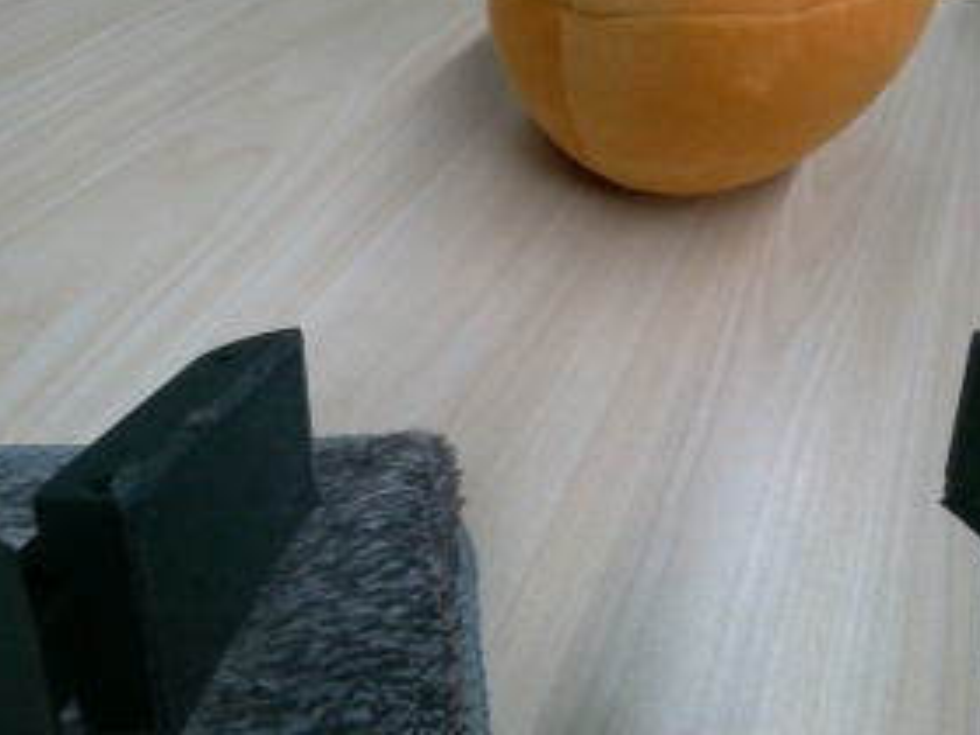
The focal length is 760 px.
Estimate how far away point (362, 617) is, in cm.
12.7
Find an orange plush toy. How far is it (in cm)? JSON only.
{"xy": [708, 19], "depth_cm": 18.5}
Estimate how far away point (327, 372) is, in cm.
19.0
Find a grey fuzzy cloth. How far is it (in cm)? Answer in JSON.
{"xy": [355, 652], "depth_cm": 12.3}
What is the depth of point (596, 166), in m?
0.229
